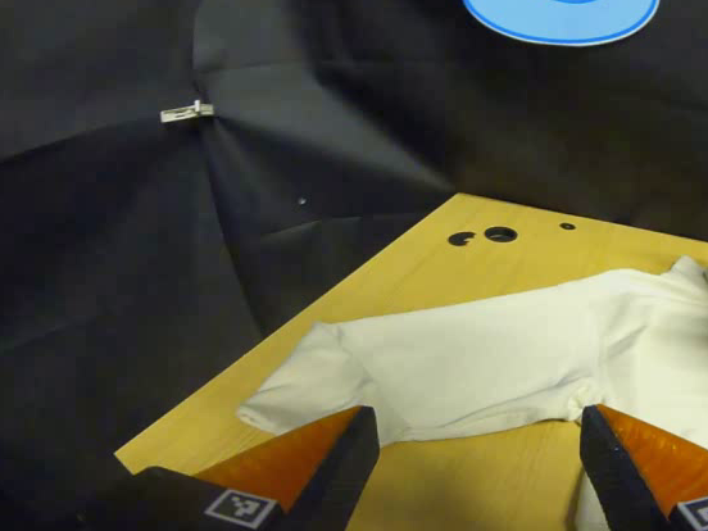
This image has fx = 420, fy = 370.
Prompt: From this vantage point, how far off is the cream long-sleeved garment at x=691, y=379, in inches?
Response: 11.4 in.

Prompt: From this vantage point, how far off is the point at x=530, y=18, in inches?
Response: 16.9 in.

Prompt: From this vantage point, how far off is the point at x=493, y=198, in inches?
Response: 28.5 in.

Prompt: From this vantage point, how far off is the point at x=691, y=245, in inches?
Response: 19.8 in.

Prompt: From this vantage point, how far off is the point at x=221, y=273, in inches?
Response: 29.8 in.

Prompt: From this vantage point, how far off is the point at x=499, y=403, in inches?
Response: 12.8 in.

